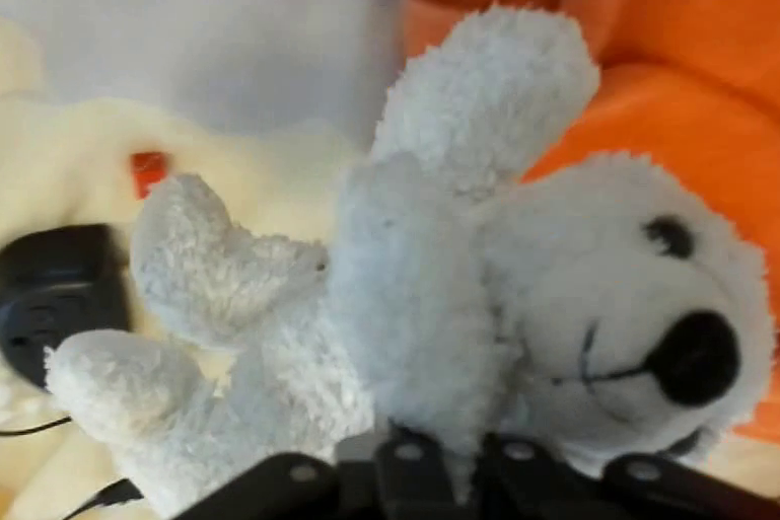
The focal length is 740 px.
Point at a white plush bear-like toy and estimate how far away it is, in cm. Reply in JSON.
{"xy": [542, 308], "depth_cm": 15.5}
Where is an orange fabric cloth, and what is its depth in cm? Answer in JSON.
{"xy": [763, 87], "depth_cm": 31.4}
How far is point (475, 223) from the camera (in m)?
0.171
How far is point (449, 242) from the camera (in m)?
0.162
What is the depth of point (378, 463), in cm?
12.4
